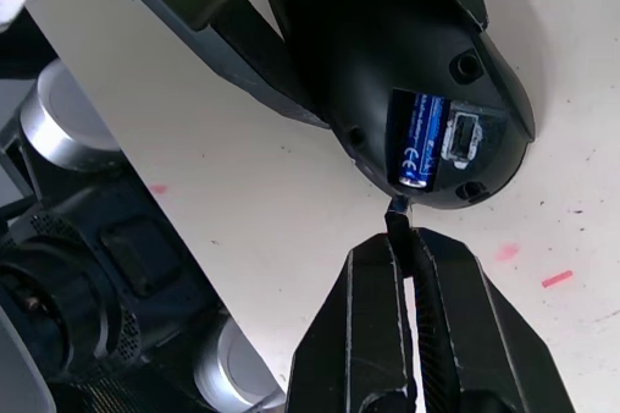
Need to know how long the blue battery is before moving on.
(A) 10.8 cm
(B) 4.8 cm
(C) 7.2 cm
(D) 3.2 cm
D
